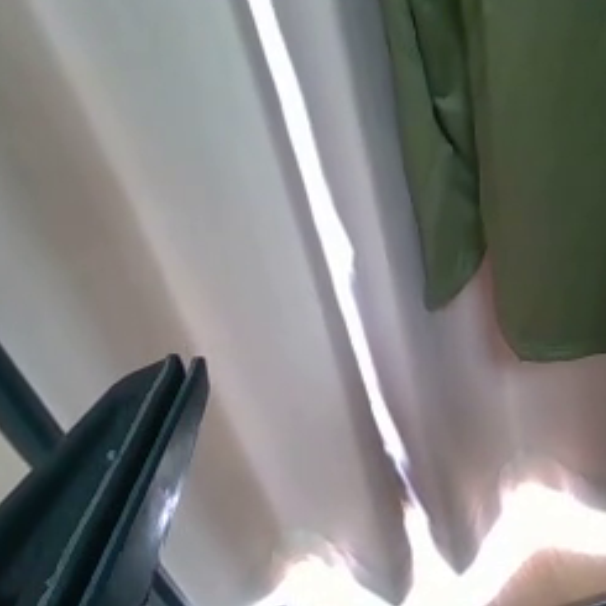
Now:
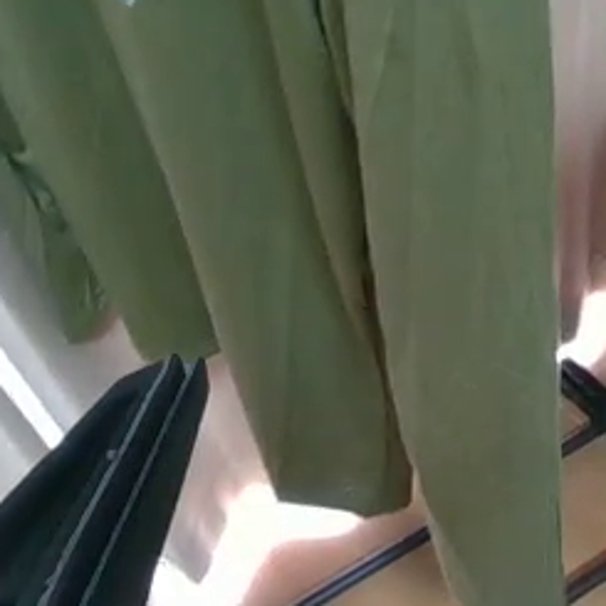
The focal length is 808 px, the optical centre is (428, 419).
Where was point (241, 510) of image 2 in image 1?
[515, 505]
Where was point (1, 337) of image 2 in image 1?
[367, 295]
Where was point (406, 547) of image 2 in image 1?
out of view
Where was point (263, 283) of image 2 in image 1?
out of view
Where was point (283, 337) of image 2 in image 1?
out of view
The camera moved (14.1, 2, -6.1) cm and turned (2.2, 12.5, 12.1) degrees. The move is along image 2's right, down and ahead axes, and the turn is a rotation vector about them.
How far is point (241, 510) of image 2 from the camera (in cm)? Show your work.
In image 1: (515, 505)
Lens distortion: small
Without the rotation = (515, 505) rotated by (-2.2, -12.5, -12.1) degrees = (359, 535)
Shift in x = 359 - 241 = 118 px
Pixels from centre = 359 - 428 = -69 px
Depth = (focal length * move right - pixels from centre * move ahead) / shift = (808 * 14.1 - (-69) * (-6.1)) / 118 = (11392.8 - 420.9) / 118 = 10971.9 / 118 = 93.0 cm
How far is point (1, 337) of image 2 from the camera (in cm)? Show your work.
In image 1: (367, 295)
Lens distortion: small
Without the rotation = (367, 295) rotated by (-2.2, -12.5, -12.1) degrees = (163, 357)
Shift in x = 163 - 1 = 162 px
Pixels from centre = 163 - 428 = -265 px
Depth = (focal length * move right - pixels from centre * move ahead) / shift = (808 * 14.1 - (-265) * (-6.1)) / 162 = (11392.8 - 1616.5) / 162 = 9776.3 / 162 = 60.3 cm
